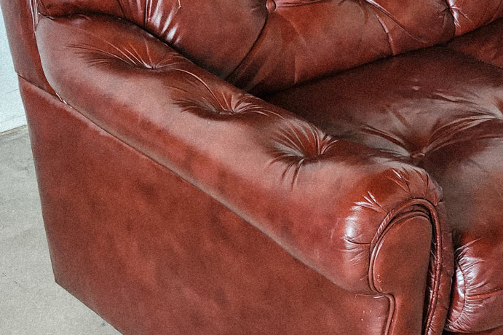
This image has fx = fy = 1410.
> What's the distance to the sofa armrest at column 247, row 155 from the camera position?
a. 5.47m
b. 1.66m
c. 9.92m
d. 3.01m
b
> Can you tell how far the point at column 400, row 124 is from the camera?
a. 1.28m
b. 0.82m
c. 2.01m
c
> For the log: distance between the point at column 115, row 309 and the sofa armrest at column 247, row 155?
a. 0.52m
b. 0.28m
a
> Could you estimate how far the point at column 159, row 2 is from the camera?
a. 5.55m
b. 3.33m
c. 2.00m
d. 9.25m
c
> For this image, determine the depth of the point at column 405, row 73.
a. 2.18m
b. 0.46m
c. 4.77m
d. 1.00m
a
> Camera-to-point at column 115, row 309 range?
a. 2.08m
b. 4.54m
a
